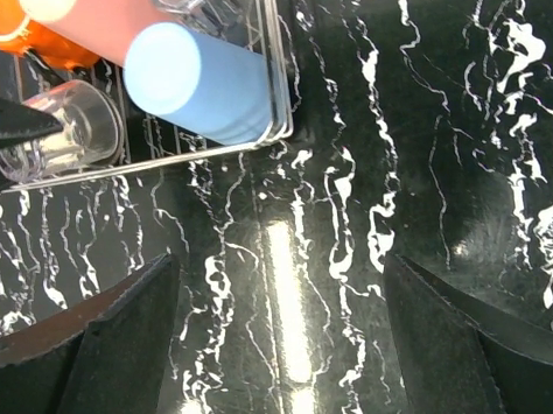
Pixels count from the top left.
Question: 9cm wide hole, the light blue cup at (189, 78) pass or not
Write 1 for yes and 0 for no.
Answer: 1

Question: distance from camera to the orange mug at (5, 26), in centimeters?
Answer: 40cm, roughly.

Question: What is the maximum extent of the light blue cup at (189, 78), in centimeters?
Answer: It's 12cm long.

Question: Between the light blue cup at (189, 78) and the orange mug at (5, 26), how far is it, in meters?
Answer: It's about 0.23m.

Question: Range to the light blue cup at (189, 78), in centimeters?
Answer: Around 29cm.

